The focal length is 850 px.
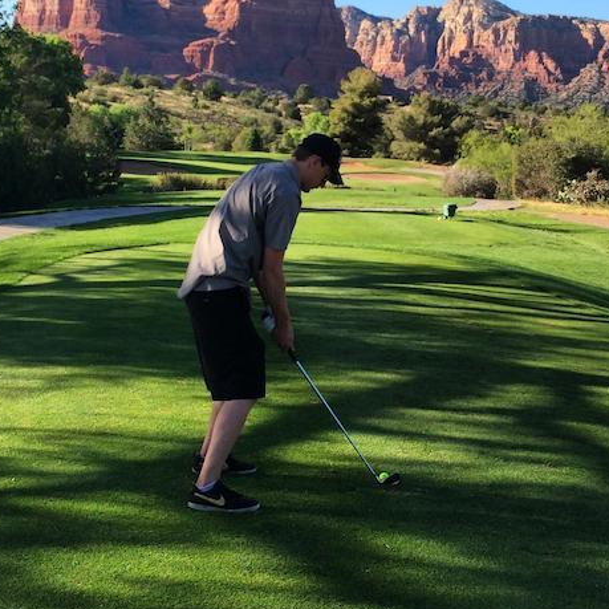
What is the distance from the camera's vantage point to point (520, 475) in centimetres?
534

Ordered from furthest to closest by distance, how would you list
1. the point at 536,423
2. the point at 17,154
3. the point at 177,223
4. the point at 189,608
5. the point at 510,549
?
the point at 17,154 → the point at 177,223 → the point at 536,423 → the point at 510,549 → the point at 189,608

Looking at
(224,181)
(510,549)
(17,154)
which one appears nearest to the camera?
(510,549)

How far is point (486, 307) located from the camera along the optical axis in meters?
11.4

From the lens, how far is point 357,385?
23.2ft

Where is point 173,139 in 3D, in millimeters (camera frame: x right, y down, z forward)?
(-12123, -15161, 77380)

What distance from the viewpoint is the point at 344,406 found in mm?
6520

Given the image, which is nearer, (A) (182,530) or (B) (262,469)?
(A) (182,530)

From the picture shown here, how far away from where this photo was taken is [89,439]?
220 inches

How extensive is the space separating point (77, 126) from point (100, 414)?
40.1 m

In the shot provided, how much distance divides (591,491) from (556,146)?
38.7 meters

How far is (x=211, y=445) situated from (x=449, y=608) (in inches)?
59.2

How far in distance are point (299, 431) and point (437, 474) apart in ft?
3.57

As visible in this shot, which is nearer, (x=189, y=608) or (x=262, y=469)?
(x=189, y=608)

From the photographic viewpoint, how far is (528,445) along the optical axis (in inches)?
232

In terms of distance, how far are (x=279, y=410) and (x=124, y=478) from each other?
1.67 metres

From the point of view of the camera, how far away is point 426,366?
775cm

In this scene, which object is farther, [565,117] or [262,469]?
[565,117]

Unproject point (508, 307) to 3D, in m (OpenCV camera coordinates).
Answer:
(2.77, 0.03, 11.62)

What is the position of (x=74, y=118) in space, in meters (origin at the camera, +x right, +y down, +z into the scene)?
(-13.57, -10.96, 49.42)

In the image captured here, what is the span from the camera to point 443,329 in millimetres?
9464

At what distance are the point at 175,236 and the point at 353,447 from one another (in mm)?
13417

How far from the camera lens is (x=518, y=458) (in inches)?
221
